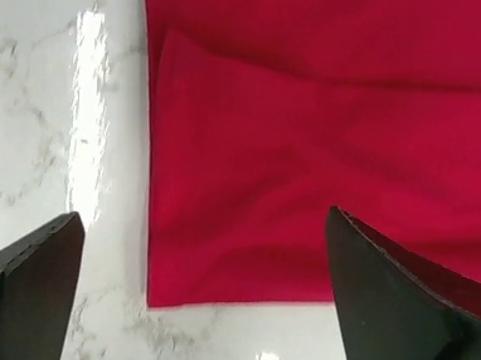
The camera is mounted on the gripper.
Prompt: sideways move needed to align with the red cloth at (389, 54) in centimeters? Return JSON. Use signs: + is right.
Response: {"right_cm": 9.1}

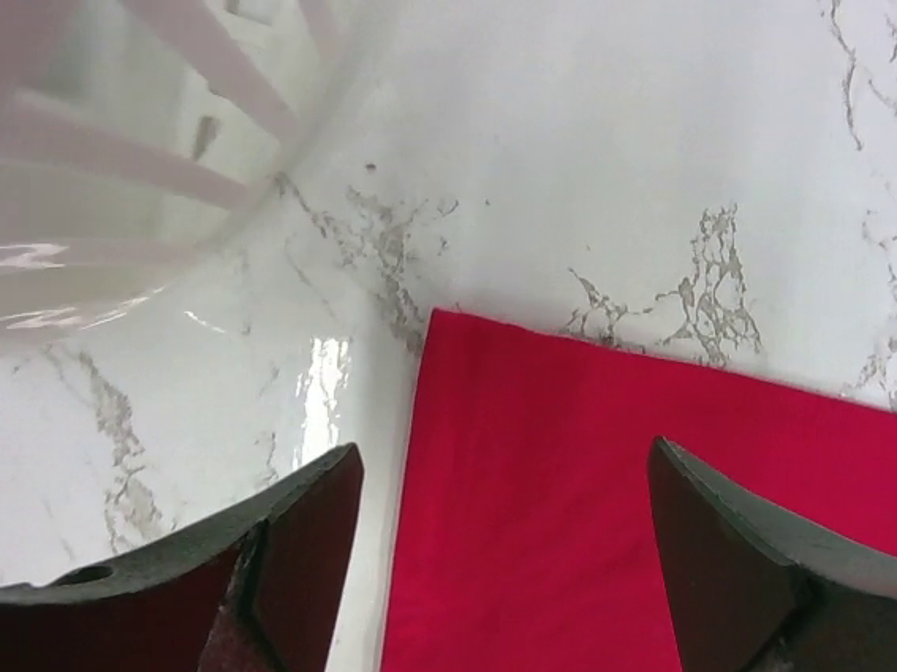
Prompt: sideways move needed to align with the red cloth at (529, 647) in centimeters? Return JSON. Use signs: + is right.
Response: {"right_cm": 0.9}

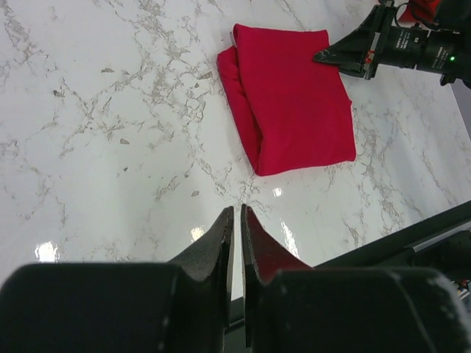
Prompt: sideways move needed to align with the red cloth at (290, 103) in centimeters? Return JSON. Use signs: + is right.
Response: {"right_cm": 7.8}

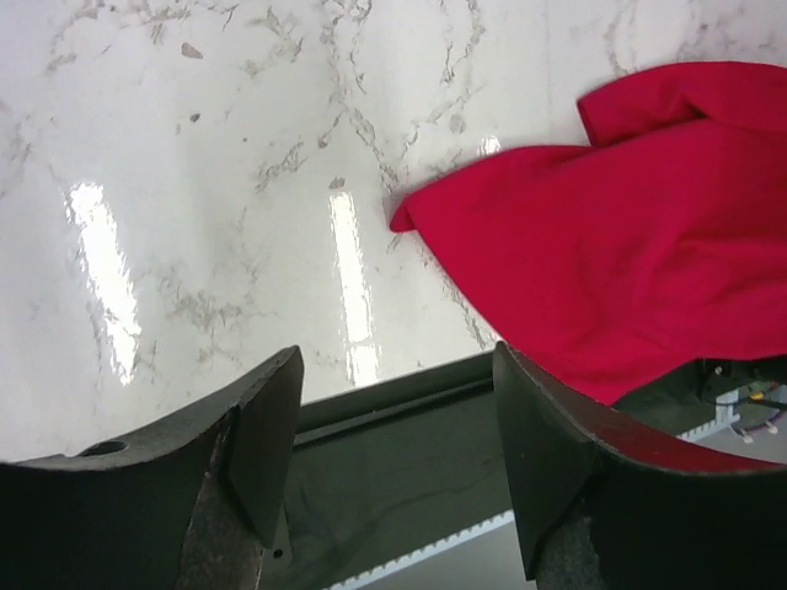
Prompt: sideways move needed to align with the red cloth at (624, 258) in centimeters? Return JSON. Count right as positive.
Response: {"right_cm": 18.1}

